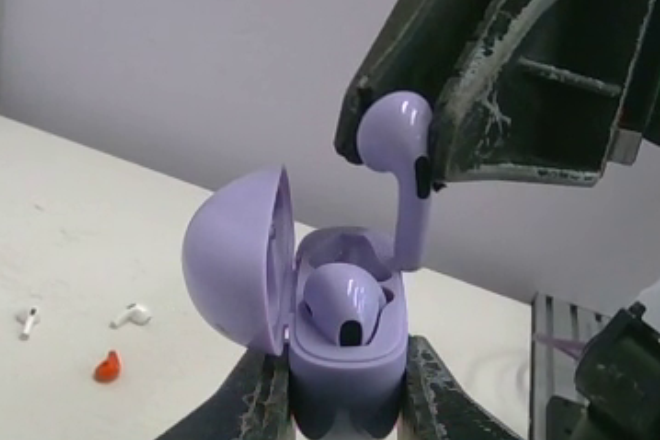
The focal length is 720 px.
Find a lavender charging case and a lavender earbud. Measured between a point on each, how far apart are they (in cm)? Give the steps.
Lavender charging case: pixel (245, 267), depth ≈ 11.4 cm
Lavender earbud: pixel (342, 299), depth ≈ 11.8 cm
Offset across the image ≈ 1.6 cm
Depth offset = 11.8 − 11.4 = 0.4 cm
Straight-line distance = √(offset across the image² + depth offset²) = √(1.6² + 0.4²) = 1.6 cm
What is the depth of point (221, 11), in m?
0.790
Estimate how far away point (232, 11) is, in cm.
78.8
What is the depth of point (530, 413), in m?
0.625
